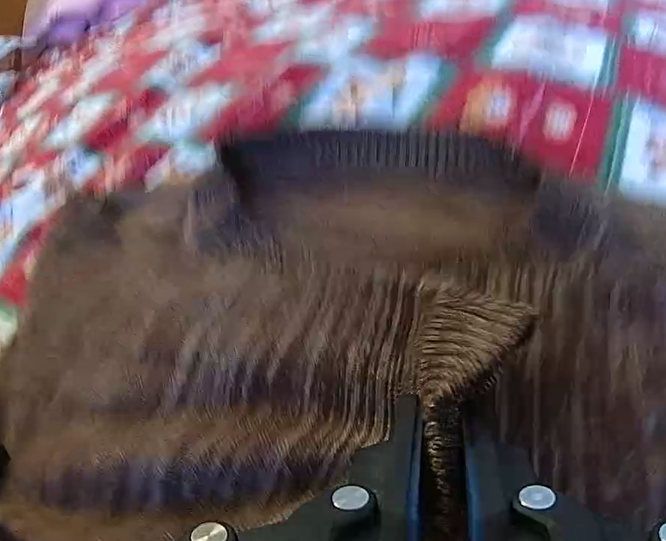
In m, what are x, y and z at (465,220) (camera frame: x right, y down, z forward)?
(0.052, -0.020, 0.175)

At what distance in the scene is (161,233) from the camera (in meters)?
0.224

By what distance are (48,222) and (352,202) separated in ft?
0.867

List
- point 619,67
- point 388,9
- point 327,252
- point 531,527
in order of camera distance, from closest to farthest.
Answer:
point 531,527
point 327,252
point 619,67
point 388,9

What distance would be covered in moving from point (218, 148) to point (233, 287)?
0.069 m

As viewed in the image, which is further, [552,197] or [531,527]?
[552,197]

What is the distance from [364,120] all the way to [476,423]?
19.5 centimetres

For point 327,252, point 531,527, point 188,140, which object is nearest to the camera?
point 531,527

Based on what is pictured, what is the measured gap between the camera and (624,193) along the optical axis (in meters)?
0.175

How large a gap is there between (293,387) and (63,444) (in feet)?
0.362

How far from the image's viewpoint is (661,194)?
169 mm

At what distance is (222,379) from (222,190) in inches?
3.69

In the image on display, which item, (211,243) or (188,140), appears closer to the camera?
(211,243)

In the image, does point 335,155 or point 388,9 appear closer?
point 335,155

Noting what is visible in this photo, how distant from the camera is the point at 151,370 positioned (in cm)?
16.9

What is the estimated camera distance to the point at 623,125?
0.202 m

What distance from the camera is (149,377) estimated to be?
167mm

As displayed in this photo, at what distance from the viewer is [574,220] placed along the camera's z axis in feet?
0.481

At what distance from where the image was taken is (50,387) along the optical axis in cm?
18.4

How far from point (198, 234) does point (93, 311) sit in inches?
2.70

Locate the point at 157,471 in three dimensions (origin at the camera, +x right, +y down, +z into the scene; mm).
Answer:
(-63, 66, 139)

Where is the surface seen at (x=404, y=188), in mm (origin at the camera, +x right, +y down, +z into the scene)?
(30, -35, 195)

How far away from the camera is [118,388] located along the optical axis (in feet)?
0.557
